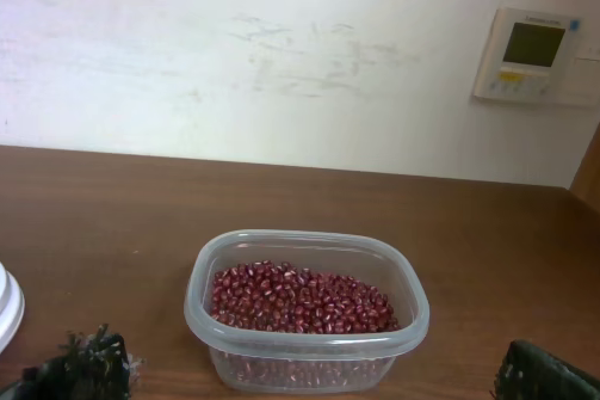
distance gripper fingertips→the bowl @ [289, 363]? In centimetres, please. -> 15.9 centimetres
